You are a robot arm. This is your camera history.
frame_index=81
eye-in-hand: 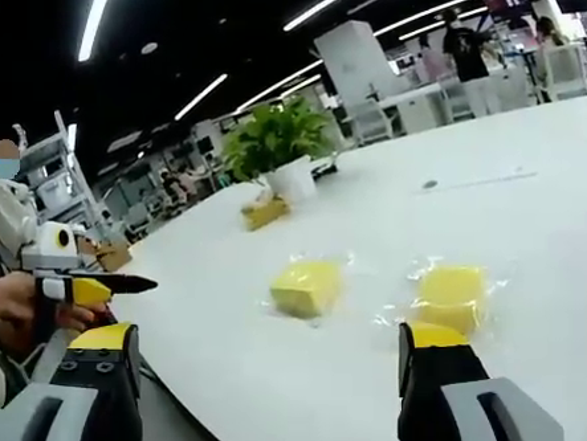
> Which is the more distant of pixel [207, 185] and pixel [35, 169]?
pixel [207, 185]
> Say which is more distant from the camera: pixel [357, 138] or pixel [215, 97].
pixel [215, 97]
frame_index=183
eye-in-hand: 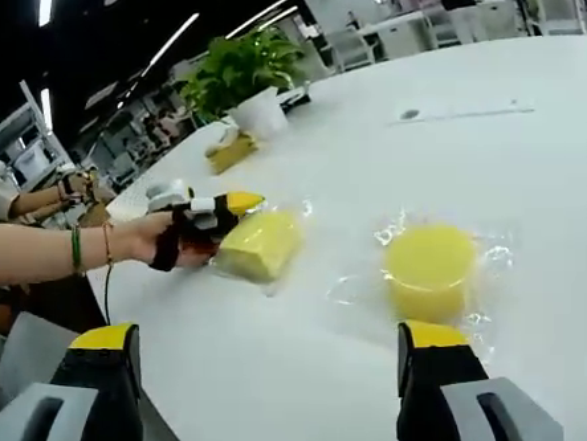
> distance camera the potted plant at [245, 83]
~0.68 m
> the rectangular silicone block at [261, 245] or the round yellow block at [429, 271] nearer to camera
the round yellow block
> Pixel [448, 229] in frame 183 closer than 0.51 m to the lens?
yes
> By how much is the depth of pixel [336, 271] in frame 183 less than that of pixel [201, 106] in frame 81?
4.83 m
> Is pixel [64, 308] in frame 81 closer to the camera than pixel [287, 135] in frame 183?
yes
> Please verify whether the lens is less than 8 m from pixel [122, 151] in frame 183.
yes
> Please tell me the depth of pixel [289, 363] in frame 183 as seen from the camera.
~0.22 m
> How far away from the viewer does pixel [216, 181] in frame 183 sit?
~0.70 m
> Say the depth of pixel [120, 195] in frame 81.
~4.91 m
